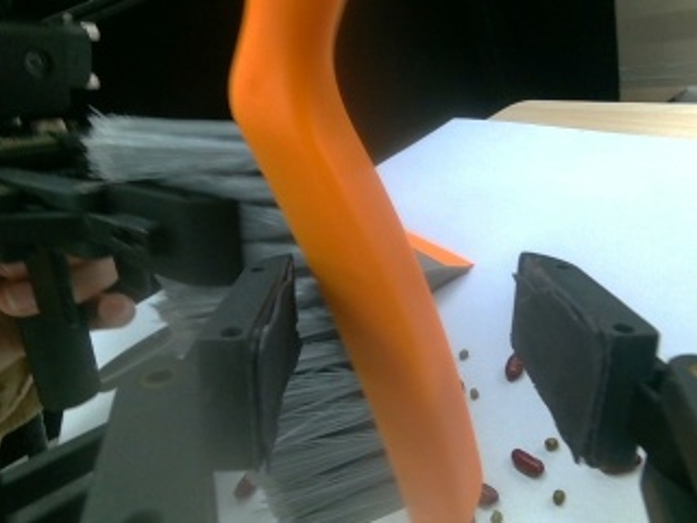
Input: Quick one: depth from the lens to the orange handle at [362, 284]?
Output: Its depth is about 8.2 cm.
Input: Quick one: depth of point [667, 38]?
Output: Its depth is about 122.0 cm.
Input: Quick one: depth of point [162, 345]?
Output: Its depth is about 32.6 cm.
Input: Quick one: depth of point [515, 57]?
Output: Its depth is about 103.9 cm.
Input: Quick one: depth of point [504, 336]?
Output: Its depth is about 25.3 cm.
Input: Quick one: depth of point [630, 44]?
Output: Its depth is about 130.4 cm.
